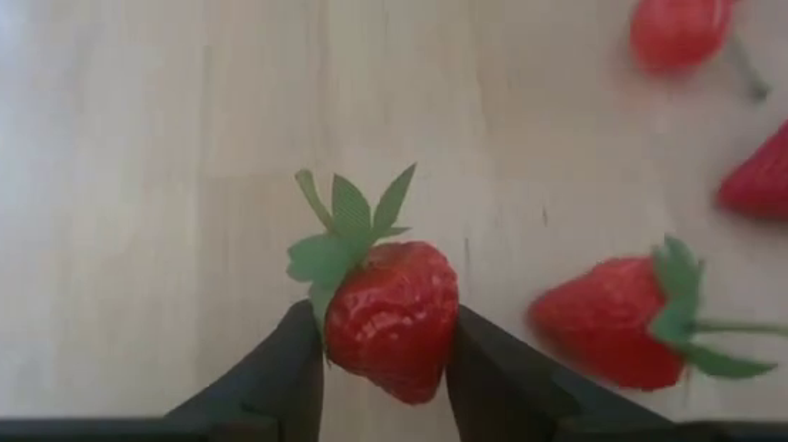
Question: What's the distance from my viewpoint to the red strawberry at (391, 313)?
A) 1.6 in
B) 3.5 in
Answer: B) 3.5 in

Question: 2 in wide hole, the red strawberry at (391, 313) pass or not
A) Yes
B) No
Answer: A) Yes

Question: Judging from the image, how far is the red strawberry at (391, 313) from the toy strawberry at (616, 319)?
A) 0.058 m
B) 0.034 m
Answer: A) 0.058 m

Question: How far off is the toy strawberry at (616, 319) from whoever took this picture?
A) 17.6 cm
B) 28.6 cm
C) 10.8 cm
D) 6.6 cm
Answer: C) 10.8 cm

